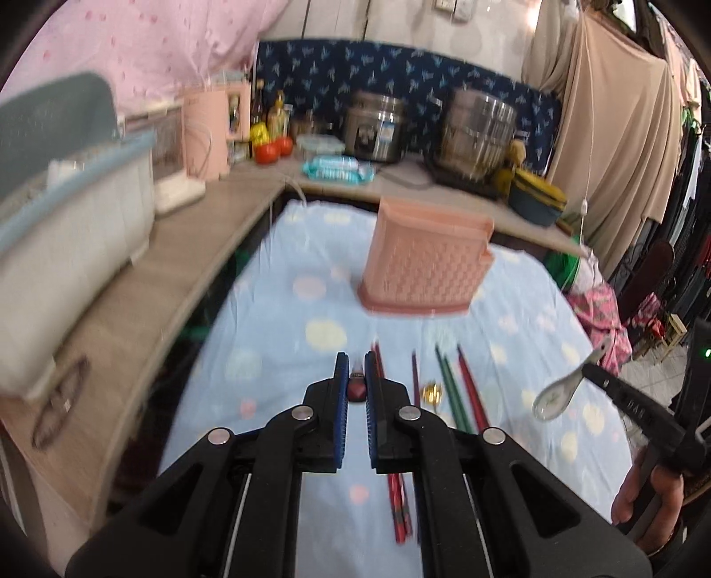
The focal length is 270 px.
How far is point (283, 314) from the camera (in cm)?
35.4
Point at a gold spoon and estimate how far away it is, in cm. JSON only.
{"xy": [433, 394], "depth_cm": 29.4}
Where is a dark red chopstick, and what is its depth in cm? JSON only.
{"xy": [480, 414], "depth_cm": 28.5}
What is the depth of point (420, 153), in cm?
117.1
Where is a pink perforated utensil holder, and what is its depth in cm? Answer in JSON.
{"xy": [428, 263], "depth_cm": 33.9}
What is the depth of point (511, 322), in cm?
42.4
